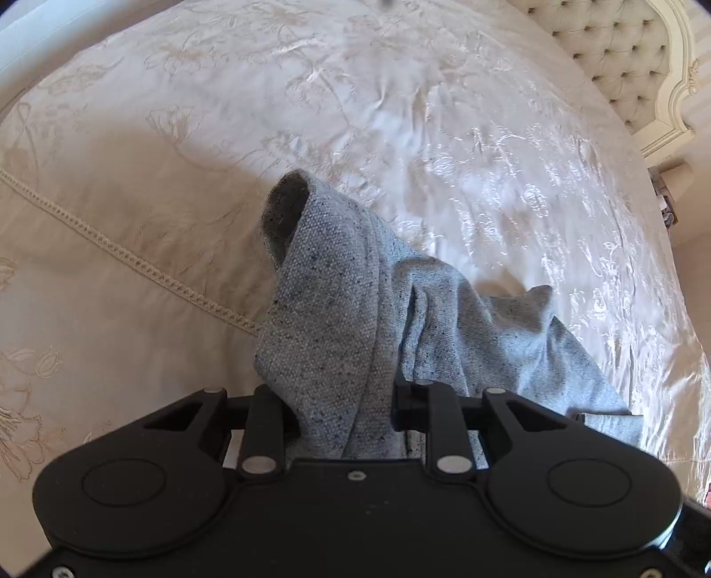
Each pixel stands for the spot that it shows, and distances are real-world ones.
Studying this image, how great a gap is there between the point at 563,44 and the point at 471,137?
1.494 meters

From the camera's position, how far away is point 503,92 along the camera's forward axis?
0.505 meters

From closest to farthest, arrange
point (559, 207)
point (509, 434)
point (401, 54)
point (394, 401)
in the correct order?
point (509, 434) → point (394, 401) → point (401, 54) → point (559, 207)

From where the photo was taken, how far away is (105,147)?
16.1 cm

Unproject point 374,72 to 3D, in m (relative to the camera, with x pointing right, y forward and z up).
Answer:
(0.020, 0.318, 0.249)

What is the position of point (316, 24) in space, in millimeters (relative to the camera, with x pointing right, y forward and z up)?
(-50, 312, 330)

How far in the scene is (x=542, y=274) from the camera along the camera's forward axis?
34.1 centimetres

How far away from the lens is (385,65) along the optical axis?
33.7 centimetres

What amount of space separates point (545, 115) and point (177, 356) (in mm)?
840

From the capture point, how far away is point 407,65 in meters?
0.362

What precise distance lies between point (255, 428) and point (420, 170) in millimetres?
274

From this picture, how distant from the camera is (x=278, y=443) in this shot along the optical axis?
66mm

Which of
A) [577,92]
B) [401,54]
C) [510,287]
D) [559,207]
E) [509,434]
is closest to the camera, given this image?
[509,434]

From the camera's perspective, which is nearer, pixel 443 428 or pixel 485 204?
pixel 443 428

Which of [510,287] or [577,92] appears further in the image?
[577,92]

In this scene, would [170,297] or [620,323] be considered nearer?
[170,297]

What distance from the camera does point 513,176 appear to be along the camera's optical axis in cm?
38.1

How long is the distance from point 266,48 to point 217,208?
0.655 ft

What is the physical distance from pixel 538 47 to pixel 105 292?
150.9 centimetres

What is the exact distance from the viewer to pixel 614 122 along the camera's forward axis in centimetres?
103.9

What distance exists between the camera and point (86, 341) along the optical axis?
0.132 metres

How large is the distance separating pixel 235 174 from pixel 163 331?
0.112 m

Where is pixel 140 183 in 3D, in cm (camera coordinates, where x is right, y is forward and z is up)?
(-13.6, 16.8, 6.7)
